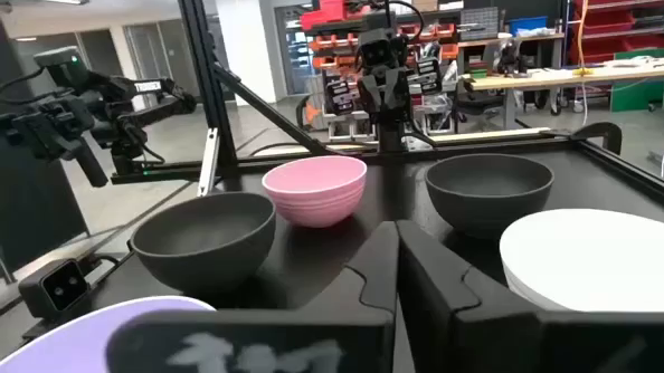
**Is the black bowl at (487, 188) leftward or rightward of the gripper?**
Right.

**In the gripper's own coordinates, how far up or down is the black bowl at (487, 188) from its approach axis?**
14.6 cm down.

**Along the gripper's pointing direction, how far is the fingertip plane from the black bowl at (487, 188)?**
38.5 cm.

